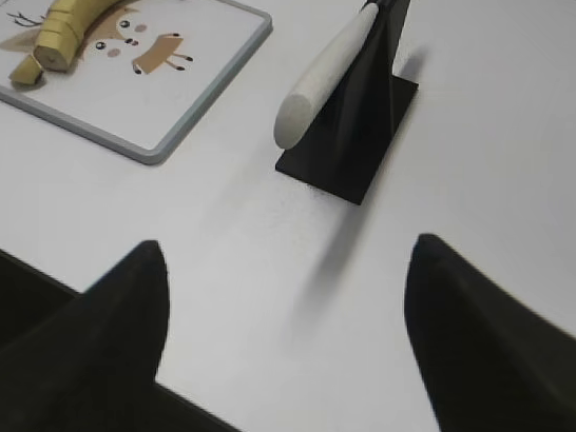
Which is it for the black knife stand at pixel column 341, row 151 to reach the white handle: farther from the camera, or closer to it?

Closer

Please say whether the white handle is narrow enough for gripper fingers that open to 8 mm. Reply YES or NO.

NO

